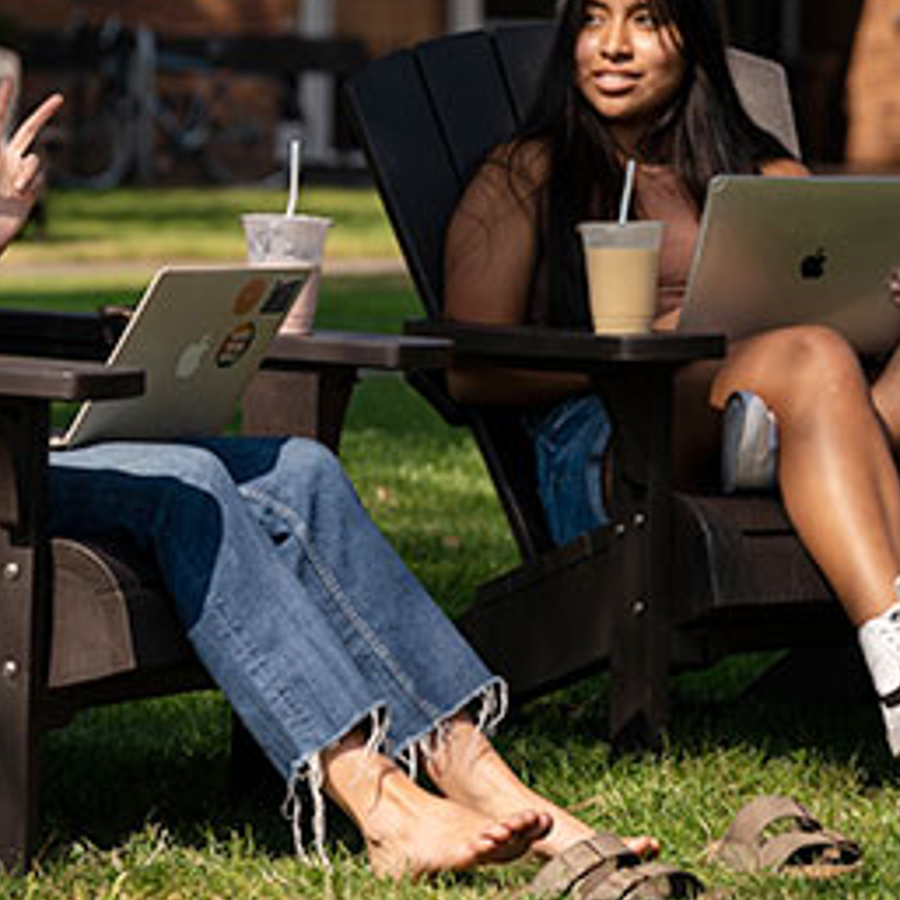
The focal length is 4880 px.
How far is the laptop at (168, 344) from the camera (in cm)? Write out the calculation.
Endpoints: (54, 446), (308, 269)
True size ~ 35.7 cm
Apparent size = sqrt((308 - 54)**2 + (446 - 269)**2) = 310 px
Depth = focal length * true size / apparent size = 4880 * 35.7 / 310 = 562.0 cm
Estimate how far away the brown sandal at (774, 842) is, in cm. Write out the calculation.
Endpoints: (708, 847), (862, 857)
True size ~ 17.3 cm
Apparent size = sqrt((862 - 708)**2 + (857 - 847)**2) = 154 px
Depth = focal length * true size / apparent size = 4880 * 17.3 / 154 = 548.2 cm
